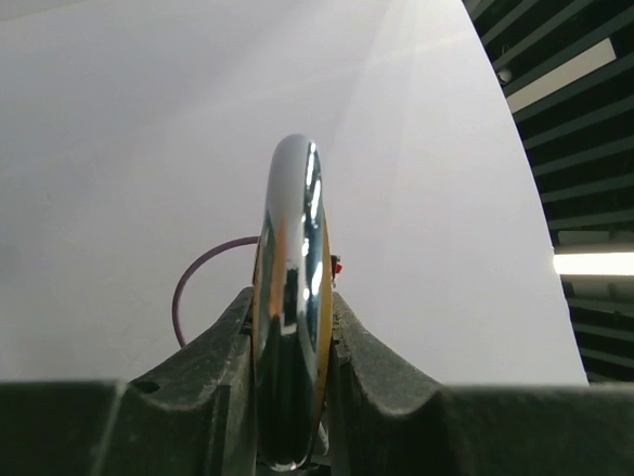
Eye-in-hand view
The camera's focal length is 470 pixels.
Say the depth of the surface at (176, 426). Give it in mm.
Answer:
About 44 mm
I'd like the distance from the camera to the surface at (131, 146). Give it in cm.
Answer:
About 75.8 cm
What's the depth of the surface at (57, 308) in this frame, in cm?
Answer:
About 71.9 cm
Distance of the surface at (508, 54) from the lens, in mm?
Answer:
About 2597 mm
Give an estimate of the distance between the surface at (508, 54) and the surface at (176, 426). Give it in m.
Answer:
About 2.947 m
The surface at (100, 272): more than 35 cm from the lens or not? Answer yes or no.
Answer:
Yes
